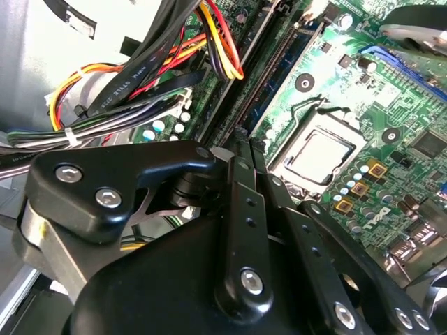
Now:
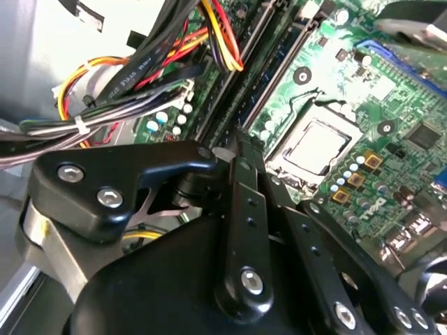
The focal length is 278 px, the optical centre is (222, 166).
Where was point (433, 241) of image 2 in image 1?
[439, 252]
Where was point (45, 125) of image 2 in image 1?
[34, 137]
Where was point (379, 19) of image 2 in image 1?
[385, 24]
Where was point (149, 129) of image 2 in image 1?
[146, 138]
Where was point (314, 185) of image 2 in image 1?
[317, 195]
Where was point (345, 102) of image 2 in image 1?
[349, 109]
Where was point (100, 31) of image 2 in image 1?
[92, 37]
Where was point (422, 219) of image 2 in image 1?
[427, 229]
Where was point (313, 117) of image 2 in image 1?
[315, 125]
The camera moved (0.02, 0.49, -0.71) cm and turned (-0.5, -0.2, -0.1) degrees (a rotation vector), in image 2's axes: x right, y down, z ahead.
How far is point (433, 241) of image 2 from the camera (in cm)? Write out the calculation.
Same point in image 1: (439, 252)
Lens distortion: small
Without the rotation = (439, 252) rotated by (0.5, 0.2, 0.1) degrees = (440, 250)
Parallax in y = 250 - 241 = 9 px, too small to triangulate
Depth ~ 20.3 cm
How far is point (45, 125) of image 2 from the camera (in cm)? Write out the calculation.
Same point in image 1: (34, 137)
Lens distortion: small
Without the rotation = (34, 137) rotated by (0.5, 0.2, 0.1) degrees = (35, 134)
Parallax in x = 35 - 45 = -10 px
Pixels from centre = 35 - 222 = -187 px
Depth = (focal length * move right - pixels from centre * move ahead) / parallax = (278 * 0.02 - (-187) * (-0.71)) / (-10) = (5.56 - 132.77) / (-10) = -127.21 / (-10) = 12.7 cm
